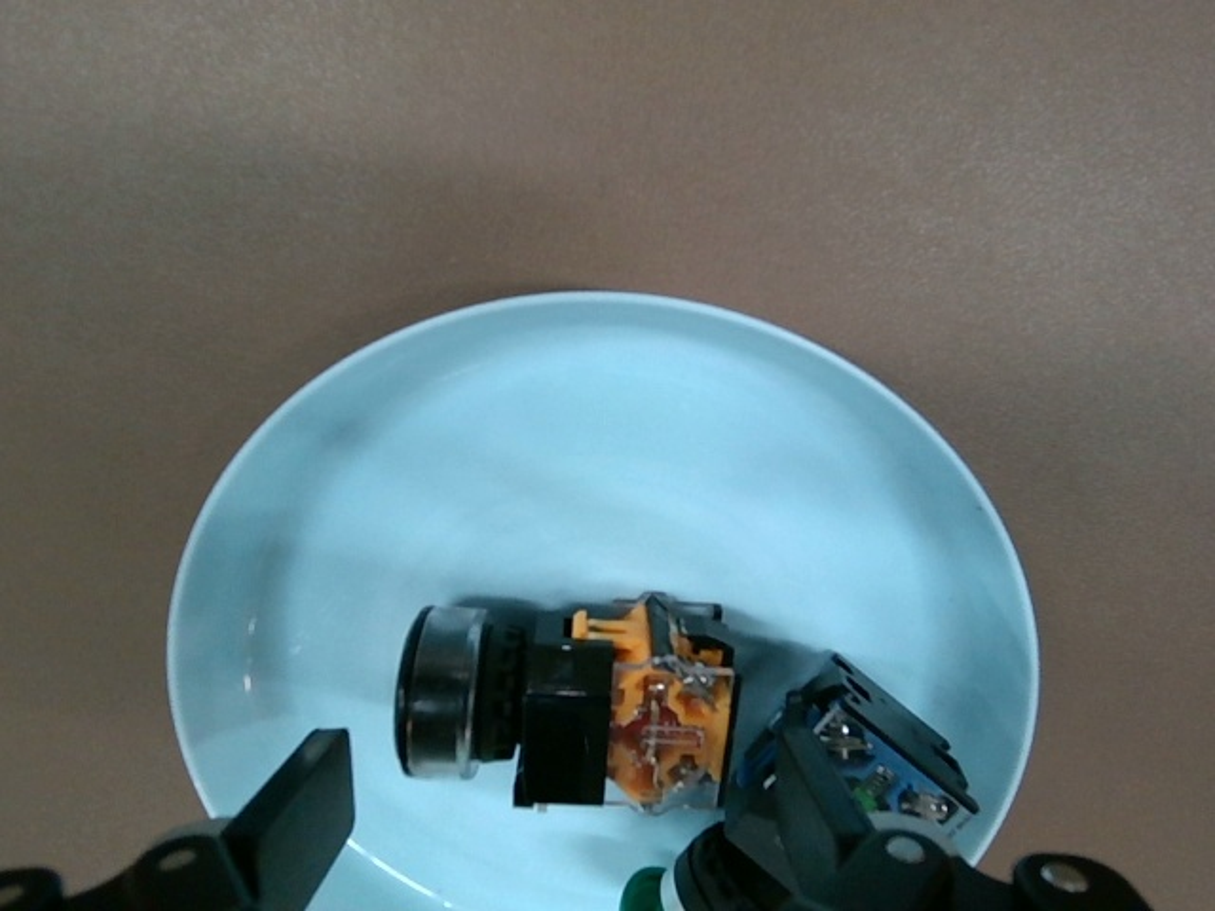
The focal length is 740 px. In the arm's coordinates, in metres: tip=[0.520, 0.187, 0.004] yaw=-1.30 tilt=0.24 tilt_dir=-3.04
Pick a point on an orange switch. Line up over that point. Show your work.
Orange switch: pixel (570, 706)
Where the gripper would land: (567, 741)
Offset right in the image ≈ 0.002 m
Offset up in the image ≈ 0.020 m
Image right, in the arm's axes = (cos(yaw), sin(yaw)) = (cos(-1.30), sin(-1.30)) = (0.267, -0.964)
Image up, in the arm's axes = (-sin(yaw), cos(yaw)) = (0.964, 0.267)
Move = offset right × image right + offset up × image up = 0.002 × (0.267, -0.964) + 0.020 × (0.964, 0.267) = (0.020, 0.003) m
New position = tip + move = (0.520, 0.187) + (0.020, 0.003) = (0.540, 0.190) m
Distance to move = √(0.020² + 0.003²) = 0.02022 m
Already lined up (within 0.02 m)? 0.02022 ≥ 0.02, so no
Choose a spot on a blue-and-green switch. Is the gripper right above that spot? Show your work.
Blue-and-green switch: pixel (878, 756)
Where the gripper would land: (567, 741)
Offset right in the image ≈ 0.066 m
Offset up in the image ≈ 0.003 m
Image right, in the arm's axes = (cos(yaw), sin(yaw)) = (cos(-1.30), sin(-1.30)) = (0.267, -0.964)
Image up, in the arm's axes = (-sin(yaw), cos(yaw)) = (0.964, 0.267)
Move = offset right × image right + offset up × image up = 0.066 × (0.267, -0.964) + 0.003 × (0.964, 0.267) = (0.021, -0.063) m
New position = tip + move = (0.520, 0.187) + (0.021, -0.063) = (0.541, 0.124) m
Distance to move = √(0.021² + (-0.063)²) = 0.066 m
Lined up (within 0.02 m)? 0.066 ≥ 0.02, so no
